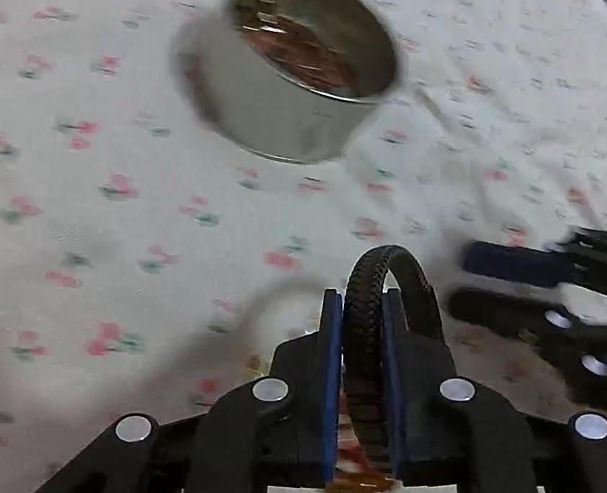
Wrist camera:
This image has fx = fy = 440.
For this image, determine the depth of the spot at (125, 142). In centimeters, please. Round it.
Roughly 17 centimeters.
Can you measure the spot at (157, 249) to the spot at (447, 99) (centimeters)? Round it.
Looks like 21 centimeters.
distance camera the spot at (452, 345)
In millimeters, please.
Approximately 217 millimeters.
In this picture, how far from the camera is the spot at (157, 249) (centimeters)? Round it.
The camera is 16 centimeters from the spot at (157, 249).
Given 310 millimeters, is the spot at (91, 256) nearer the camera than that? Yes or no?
yes
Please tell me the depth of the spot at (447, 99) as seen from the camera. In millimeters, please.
I'd estimate 276 millimeters.
